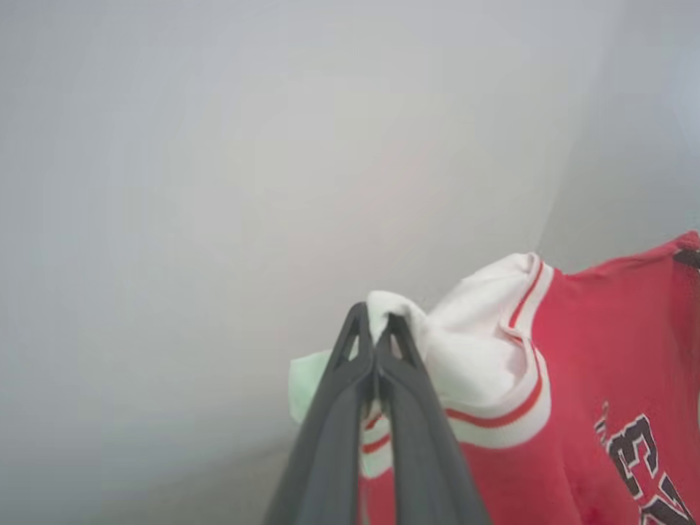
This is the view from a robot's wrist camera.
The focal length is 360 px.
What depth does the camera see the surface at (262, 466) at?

About 13.1 in.

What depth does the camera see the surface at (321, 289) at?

About 18.3 in.

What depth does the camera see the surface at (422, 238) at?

About 19.3 in.

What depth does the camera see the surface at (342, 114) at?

About 14.7 in.

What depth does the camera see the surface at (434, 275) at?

About 20.9 in.

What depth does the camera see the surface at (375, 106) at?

About 15.0 in.

